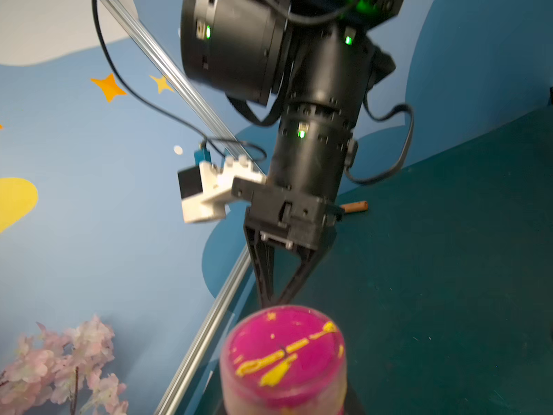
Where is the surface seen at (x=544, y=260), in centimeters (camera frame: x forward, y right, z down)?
(27.8, 34.1, 6.2)

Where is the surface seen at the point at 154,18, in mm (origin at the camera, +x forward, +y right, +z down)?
(634, -304, -440)

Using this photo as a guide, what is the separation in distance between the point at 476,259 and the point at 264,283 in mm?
350

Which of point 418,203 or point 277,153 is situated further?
point 418,203

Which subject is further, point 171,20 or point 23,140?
point 171,20

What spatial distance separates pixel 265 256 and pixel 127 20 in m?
0.753

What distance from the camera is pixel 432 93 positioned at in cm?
49.8

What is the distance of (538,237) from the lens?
0.300 meters

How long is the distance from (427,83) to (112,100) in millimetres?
694

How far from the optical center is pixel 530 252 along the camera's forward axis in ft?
0.964

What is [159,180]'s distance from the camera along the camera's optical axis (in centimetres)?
59.1

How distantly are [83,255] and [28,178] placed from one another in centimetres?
15.2

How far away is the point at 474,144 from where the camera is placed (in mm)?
500

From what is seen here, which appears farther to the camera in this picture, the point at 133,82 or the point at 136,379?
the point at 133,82

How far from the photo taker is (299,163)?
149 mm

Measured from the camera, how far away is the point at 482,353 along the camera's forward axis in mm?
252

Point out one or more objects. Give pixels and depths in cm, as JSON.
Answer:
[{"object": "jar", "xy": [283, 359], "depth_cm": 6.4}]

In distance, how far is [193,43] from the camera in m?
0.145
